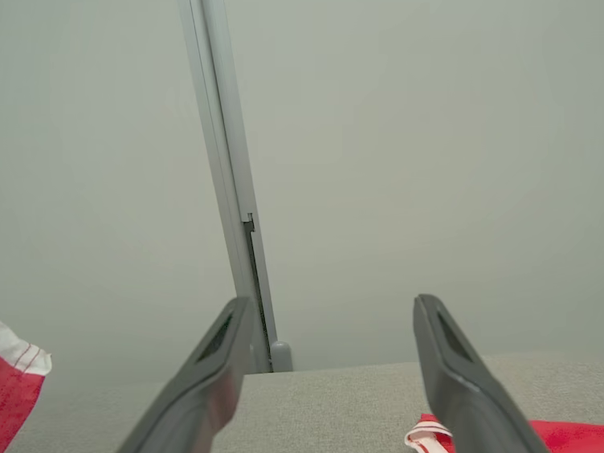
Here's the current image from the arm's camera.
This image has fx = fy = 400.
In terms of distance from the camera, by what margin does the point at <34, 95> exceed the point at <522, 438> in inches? 26.2 inches
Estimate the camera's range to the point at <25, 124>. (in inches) 28.9 inches
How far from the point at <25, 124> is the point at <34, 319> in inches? 14.8 inches
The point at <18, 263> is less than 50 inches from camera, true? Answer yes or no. yes
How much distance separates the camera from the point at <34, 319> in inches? 31.6 inches
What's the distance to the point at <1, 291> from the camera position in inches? 31.4 inches
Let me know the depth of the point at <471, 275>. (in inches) 28.1 inches
